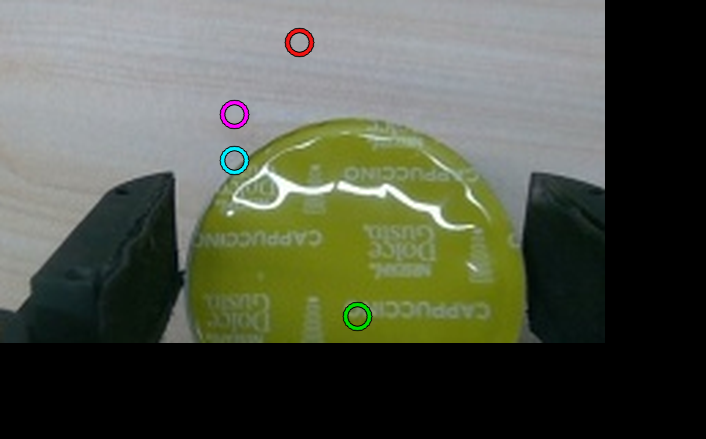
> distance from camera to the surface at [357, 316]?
roughly 76 mm
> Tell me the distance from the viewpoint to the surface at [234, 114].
roughly 142 mm
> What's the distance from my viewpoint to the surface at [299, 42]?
roughly 146 mm
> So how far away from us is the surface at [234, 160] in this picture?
roughly 137 mm
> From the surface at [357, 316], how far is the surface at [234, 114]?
roughly 77 mm
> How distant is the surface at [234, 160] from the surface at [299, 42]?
roughly 34 mm
